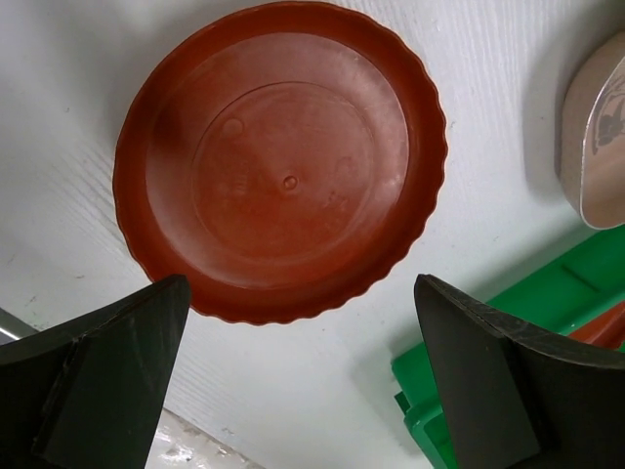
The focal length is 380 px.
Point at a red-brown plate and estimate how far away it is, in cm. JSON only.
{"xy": [280, 155], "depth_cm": 19.8}
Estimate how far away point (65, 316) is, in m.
0.206
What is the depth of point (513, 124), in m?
0.240
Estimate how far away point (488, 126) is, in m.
0.234
